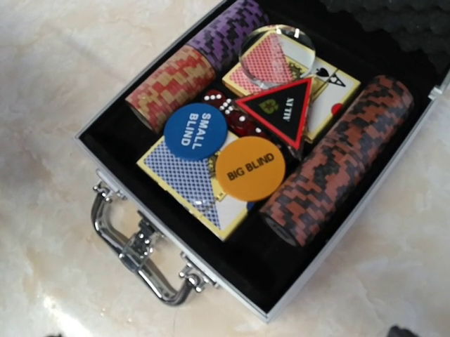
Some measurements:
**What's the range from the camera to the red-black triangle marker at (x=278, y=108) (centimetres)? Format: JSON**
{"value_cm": 25.6}

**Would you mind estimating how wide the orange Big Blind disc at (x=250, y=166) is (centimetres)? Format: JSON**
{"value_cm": 4.8}

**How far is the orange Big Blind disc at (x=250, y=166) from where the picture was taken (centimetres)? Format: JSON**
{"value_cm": 24.8}

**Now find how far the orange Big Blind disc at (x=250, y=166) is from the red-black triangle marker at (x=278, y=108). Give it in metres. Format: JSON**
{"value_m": 0.048}

